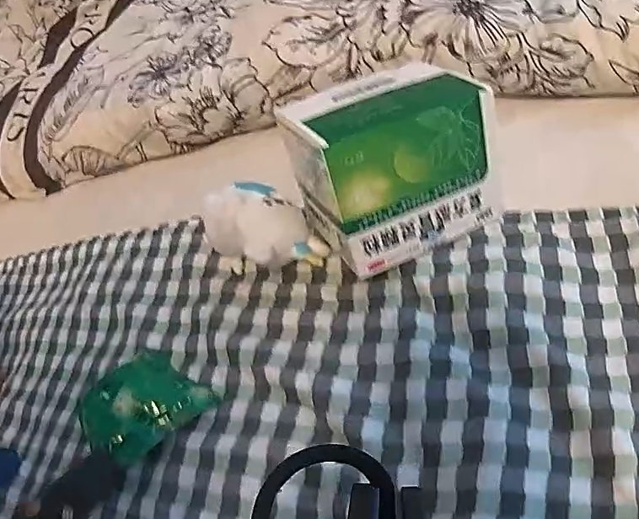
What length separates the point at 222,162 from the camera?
16.60 inches

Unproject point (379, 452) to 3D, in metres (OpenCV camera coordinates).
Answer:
(0.025, 0.082, 0.212)

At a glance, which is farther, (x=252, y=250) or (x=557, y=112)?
(x=557, y=112)

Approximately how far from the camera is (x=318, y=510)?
0.671 ft

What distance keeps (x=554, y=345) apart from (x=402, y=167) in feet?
0.348

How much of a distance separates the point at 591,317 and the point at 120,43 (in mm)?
557

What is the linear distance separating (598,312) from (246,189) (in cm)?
19.9

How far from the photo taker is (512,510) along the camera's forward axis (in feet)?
0.551

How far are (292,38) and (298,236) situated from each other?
185 mm

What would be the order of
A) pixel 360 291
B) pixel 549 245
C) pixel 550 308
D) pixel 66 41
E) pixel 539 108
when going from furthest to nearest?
pixel 66 41
pixel 539 108
pixel 360 291
pixel 549 245
pixel 550 308

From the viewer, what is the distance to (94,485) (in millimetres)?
174

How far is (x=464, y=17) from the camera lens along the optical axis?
1.066 feet

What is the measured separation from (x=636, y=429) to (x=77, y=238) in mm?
439

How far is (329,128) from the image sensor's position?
9.14 inches

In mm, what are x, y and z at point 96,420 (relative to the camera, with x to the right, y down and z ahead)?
(-119, 78, 246)

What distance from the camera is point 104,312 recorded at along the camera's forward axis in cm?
34.1

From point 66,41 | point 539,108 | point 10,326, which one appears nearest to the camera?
point 539,108

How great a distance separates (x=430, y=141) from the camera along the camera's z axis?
235 mm

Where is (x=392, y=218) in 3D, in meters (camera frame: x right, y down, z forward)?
(0.034, -0.020, 0.248)

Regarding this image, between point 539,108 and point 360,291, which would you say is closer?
point 360,291

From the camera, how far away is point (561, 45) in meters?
0.305

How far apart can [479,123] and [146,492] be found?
247 mm
